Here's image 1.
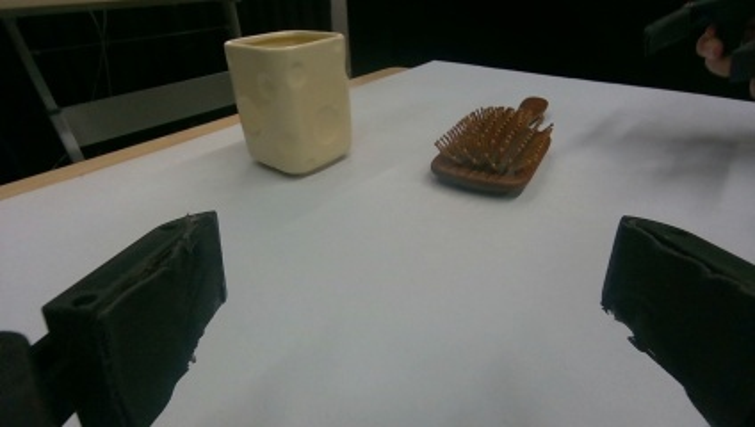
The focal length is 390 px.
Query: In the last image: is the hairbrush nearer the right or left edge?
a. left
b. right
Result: b.
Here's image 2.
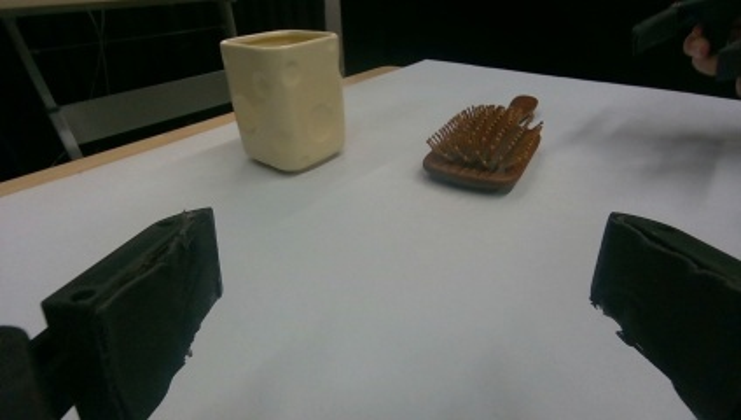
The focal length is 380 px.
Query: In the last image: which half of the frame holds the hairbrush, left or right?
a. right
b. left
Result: a.
